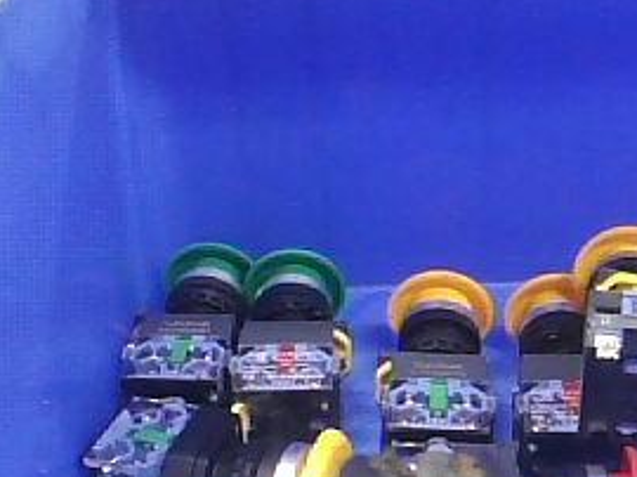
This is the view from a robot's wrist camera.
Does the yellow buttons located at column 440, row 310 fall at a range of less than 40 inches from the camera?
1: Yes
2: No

1

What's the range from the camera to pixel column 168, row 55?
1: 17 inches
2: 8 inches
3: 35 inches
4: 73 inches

1

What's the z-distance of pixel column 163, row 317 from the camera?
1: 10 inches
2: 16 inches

2

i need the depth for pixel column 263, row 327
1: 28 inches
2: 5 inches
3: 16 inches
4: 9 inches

3

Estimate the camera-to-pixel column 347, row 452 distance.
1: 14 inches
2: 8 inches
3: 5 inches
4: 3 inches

1

